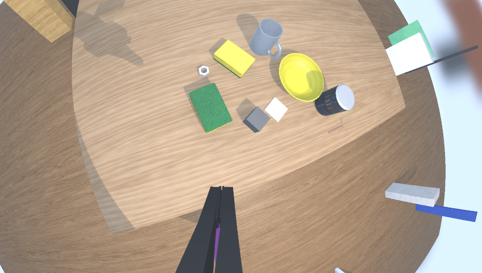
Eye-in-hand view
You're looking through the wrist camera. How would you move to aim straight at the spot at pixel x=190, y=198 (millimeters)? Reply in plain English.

104 millimetres to the left and 176 millimetres down in the tool frame.

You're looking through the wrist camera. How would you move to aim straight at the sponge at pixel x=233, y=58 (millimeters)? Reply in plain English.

11 millimetres to the right and 173 millimetres up in the tool frame.

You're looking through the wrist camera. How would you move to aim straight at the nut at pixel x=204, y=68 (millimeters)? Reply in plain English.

68 millimetres to the left and 149 millimetres up in the tool frame.

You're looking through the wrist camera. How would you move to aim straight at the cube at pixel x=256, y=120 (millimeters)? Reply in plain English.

65 millimetres to the right and 15 millimetres up in the tool frame.

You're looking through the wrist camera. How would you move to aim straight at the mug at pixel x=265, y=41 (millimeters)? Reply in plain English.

93 millimetres to the right and 219 millimetres up in the tool frame.

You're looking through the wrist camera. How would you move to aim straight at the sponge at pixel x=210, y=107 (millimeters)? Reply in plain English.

44 millimetres to the left and 46 millimetres up in the tool frame.

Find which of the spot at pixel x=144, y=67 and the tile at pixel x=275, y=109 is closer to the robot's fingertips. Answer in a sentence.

The tile at pixel x=275, y=109 is nearer.

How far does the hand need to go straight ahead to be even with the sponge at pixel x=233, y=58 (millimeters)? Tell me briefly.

353 millimetres.

